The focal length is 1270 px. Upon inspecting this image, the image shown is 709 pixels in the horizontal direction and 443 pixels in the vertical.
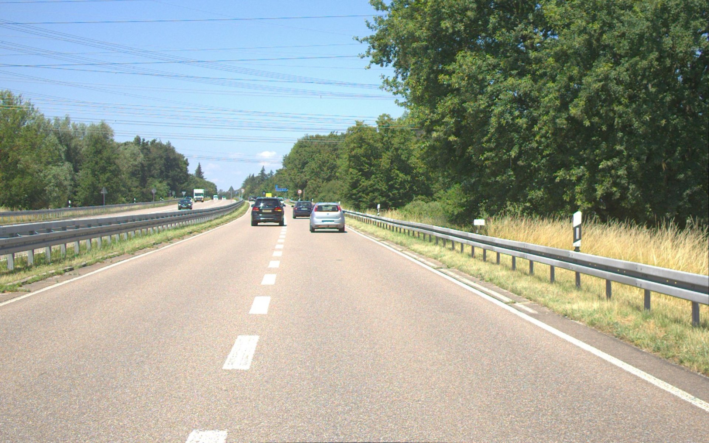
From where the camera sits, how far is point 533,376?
11.2 metres

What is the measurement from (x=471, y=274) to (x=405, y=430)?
18.2 meters

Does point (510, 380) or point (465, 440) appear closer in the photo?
point (465, 440)

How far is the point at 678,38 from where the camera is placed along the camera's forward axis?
3514 centimetres

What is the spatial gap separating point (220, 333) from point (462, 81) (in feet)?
95.0

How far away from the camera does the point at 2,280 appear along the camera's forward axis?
22.8 metres

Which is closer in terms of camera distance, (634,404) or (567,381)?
(634,404)

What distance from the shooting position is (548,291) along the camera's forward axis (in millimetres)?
20009

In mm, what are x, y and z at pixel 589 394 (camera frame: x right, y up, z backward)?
(1900, -1409, -10117)

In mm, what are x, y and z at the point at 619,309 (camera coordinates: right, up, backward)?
(3459, -1197, -16407)

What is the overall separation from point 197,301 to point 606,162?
21754 millimetres

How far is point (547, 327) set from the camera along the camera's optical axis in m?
15.7

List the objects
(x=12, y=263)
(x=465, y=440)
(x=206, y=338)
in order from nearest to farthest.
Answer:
(x=465, y=440) → (x=206, y=338) → (x=12, y=263)

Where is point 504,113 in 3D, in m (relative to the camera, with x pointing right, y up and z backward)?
(4.85, 3.27, -40.09)

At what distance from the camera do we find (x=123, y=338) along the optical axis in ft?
46.2

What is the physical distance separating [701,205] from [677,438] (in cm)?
3024

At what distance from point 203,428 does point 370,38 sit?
45759mm

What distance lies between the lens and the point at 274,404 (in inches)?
378

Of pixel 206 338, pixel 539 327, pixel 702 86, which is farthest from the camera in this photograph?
pixel 702 86

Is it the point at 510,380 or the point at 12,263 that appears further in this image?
the point at 12,263

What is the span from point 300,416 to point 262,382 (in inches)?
68.1

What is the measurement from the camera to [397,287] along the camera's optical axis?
74.4 ft

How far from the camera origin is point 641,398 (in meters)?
9.96
